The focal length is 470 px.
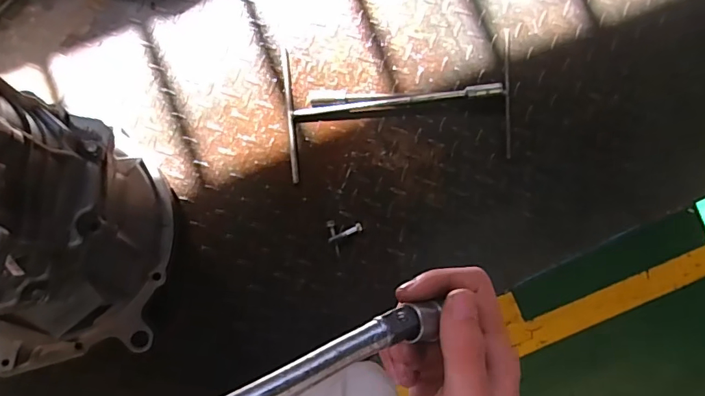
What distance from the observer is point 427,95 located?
0.664 metres

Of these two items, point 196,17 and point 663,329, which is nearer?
point 196,17

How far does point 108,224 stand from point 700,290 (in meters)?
1.591

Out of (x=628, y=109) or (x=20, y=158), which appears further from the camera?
(x=628, y=109)

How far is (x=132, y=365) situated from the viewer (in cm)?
65.7

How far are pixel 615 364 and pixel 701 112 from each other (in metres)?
0.987

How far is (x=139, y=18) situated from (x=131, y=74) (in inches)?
3.38

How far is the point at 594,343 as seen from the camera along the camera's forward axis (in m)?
1.407

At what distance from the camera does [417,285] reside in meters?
0.241

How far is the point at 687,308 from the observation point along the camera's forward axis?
1.415 m

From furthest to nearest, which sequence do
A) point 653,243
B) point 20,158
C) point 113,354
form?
point 653,243 → point 113,354 → point 20,158

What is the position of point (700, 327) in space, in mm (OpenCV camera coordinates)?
(1051, 391, 1423)

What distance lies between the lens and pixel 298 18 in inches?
27.23

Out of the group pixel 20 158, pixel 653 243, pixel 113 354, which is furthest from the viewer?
pixel 653 243

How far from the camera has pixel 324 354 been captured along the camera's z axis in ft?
0.667

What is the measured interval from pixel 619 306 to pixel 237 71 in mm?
1299

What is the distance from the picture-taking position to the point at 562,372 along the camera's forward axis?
1397 millimetres

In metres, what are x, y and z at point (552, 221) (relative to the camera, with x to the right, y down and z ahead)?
(0.288, 0.034, 0.677)

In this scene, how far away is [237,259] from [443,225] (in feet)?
0.993

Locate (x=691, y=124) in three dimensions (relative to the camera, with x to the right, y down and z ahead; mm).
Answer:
(482, -105, 672)

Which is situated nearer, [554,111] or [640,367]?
[554,111]

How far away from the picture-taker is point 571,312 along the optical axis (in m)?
1.387

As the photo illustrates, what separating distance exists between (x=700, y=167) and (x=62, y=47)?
3.066 ft
